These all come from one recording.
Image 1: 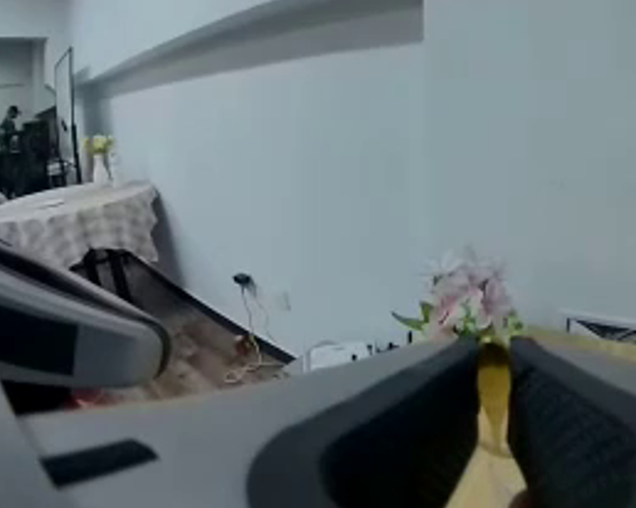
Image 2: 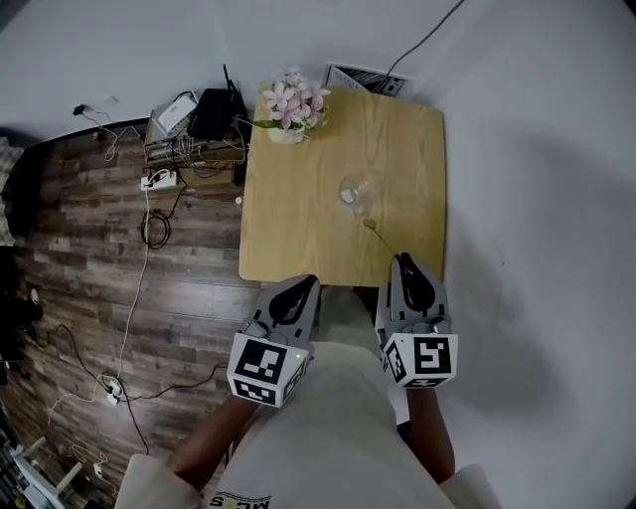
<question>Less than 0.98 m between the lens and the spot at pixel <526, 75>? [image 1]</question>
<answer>yep</answer>
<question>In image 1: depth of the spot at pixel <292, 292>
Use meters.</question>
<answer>1.7 m</answer>
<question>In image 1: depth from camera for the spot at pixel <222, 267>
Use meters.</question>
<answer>2.1 m</answer>
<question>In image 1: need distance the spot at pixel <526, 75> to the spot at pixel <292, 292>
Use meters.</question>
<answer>1.3 m</answer>
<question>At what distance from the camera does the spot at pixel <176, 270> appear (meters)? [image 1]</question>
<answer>2.7 m</answer>
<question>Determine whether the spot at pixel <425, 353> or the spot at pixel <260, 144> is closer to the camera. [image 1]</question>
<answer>the spot at pixel <425, 353></answer>
